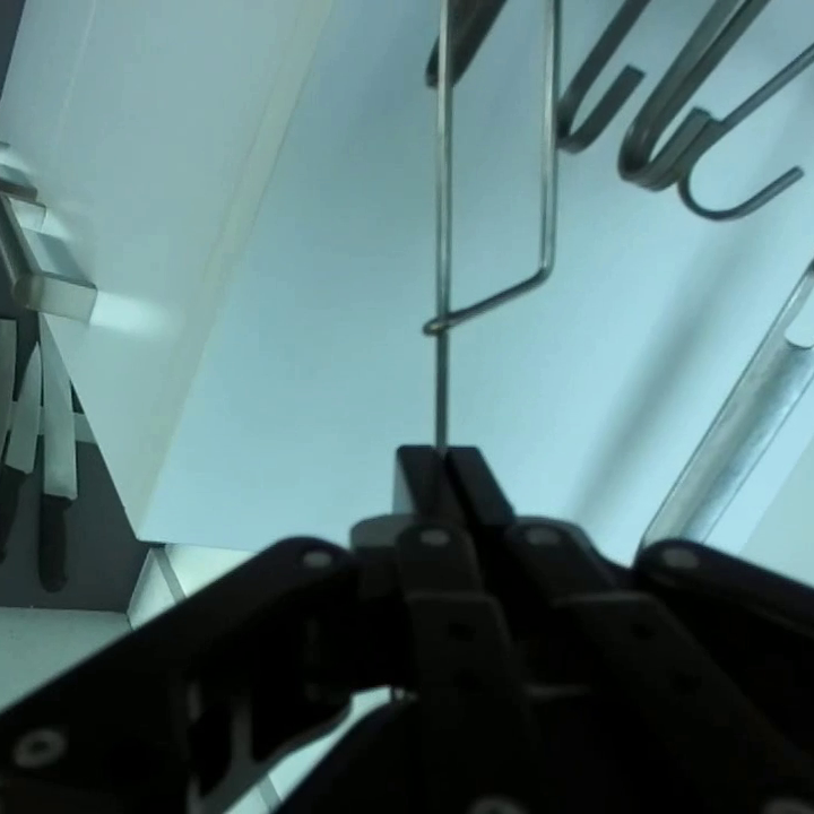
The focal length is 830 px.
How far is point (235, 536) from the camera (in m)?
0.295
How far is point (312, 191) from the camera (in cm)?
24.6
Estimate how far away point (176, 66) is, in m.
0.332
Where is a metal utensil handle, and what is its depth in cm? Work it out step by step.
Pixel: (777, 377)
Edge pixels: (728, 396), (779, 428)
Apparent size = √((779 - 728)² + (428 - 396)²) = 60 px
Real size ≈ 1.9 cm
Depth = focal length · real size / apparent size = 830 · 1.9 / 60 = 26.3 cm
